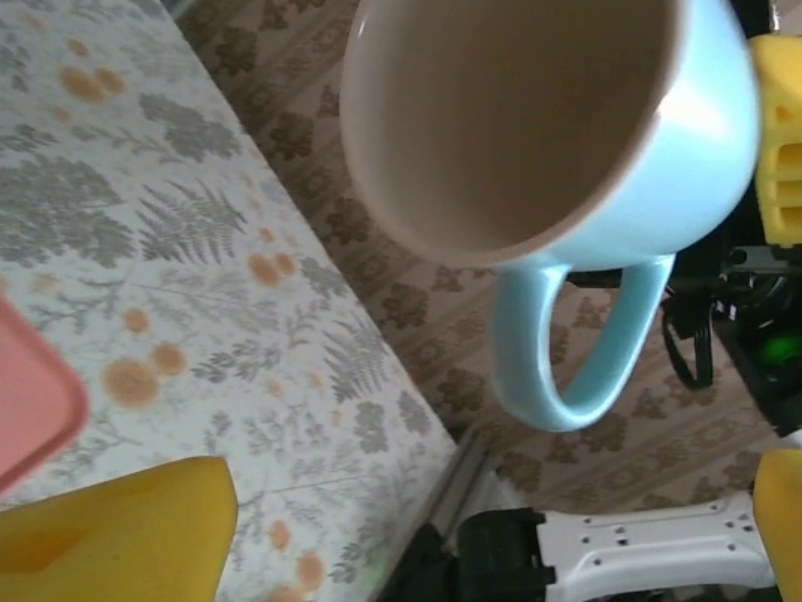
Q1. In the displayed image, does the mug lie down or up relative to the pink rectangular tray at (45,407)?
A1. up

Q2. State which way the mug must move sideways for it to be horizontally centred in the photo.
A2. left

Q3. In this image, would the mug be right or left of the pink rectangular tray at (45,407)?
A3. right

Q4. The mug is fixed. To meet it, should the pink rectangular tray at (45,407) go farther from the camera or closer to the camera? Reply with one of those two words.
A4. closer

